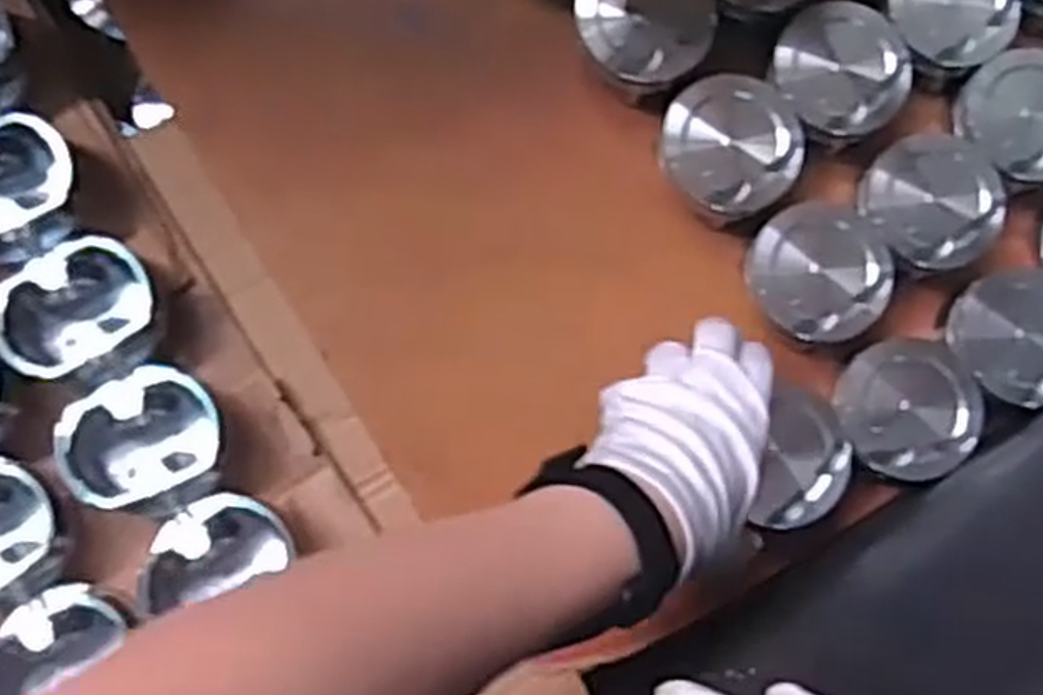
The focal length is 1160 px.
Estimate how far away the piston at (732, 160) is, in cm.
63.2
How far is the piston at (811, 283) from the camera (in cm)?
64.0
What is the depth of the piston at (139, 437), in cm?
59.3
